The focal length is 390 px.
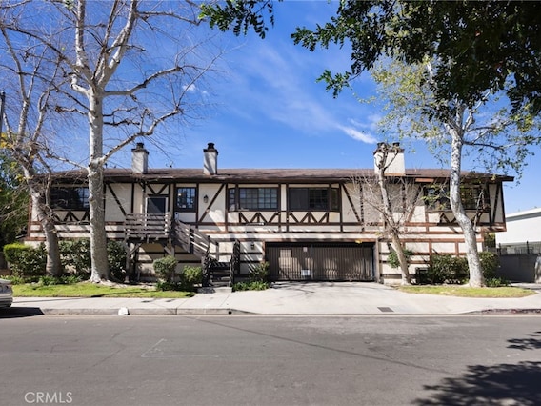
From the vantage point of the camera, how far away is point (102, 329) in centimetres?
882

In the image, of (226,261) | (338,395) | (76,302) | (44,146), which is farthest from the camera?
(226,261)

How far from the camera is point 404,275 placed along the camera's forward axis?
18552 mm

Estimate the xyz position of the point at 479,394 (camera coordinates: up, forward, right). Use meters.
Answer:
(-2.31, 4.74, 2.52)

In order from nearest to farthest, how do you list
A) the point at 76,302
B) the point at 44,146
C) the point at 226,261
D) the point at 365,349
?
the point at 365,349, the point at 76,302, the point at 44,146, the point at 226,261

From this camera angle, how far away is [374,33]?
18.4 ft

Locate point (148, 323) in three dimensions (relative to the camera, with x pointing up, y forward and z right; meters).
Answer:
(-3.04, 9.72, -3.09)

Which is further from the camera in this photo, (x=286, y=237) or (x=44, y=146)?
(x=286, y=237)

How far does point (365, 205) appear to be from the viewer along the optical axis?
20195 mm

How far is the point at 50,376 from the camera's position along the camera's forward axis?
17.1 ft

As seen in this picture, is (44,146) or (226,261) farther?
(226,261)

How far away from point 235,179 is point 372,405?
16.4 m

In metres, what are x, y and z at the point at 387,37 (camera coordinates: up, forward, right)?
(2.43, 5.73, 1.71)

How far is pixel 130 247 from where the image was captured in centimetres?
1953

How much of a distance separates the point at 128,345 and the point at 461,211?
14.9m

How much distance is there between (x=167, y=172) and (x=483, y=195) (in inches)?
676

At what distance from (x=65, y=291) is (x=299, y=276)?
36.2 feet

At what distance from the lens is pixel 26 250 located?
1887 cm

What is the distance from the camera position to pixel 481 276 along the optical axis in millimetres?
16539

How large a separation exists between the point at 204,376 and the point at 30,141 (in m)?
15.0

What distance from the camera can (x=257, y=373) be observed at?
5454mm

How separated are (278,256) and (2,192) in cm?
1894

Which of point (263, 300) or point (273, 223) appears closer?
point (263, 300)
